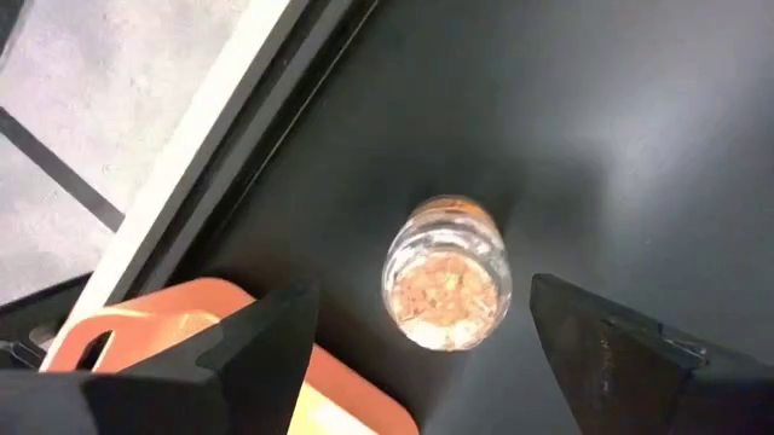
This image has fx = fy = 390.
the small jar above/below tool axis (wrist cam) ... 0.006 m up
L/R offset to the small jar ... 0.005 m right
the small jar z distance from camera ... 0.106 m
